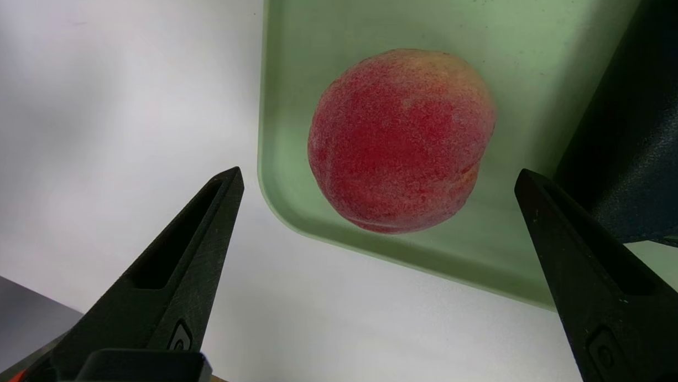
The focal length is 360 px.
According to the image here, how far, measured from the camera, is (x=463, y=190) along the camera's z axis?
4.61 inches

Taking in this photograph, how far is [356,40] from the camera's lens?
17.2 cm

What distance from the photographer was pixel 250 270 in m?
0.248

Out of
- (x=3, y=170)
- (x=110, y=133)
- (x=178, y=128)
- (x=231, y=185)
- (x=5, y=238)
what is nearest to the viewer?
(x=231, y=185)

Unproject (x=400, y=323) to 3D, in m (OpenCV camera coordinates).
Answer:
(0.037, 0.080, 0.214)

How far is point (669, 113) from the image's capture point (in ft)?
0.352

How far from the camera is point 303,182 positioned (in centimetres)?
20.8

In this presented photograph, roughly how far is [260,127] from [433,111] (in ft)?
0.388

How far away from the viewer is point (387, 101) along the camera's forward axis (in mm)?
112

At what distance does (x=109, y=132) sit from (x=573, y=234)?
28.5 centimetres

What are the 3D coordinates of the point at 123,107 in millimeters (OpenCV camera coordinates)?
(-146, -57, 246)

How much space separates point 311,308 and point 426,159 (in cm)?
16.5

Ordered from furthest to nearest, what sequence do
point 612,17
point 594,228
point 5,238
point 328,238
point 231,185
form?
1. point 5,238
2. point 328,238
3. point 612,17
4. point 231,185
5. point 594,228

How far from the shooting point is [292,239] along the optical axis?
0.741 ft

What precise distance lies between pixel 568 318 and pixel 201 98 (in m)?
0.212

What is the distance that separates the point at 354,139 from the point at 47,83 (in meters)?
0.273

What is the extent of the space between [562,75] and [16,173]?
0.414m

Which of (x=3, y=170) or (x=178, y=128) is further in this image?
(x=3, y=170)

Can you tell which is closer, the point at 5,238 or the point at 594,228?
the point at 594,228

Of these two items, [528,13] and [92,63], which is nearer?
[528,13]

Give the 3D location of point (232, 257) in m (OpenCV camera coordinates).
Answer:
(-0.074, 0.047, 0.251)

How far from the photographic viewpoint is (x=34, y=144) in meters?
0.296

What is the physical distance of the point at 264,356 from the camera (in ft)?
0.889
